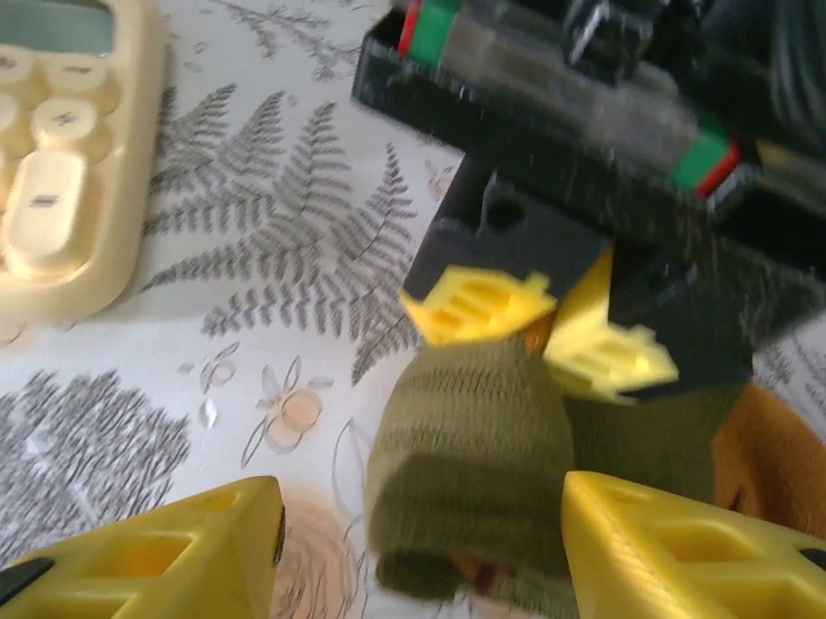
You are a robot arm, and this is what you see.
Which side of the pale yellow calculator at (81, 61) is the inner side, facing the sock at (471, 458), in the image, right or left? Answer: right
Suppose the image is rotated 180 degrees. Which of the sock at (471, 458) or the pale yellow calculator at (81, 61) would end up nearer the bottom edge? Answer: the pale yellow calculator
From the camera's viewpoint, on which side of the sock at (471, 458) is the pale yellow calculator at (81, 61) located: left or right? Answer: left
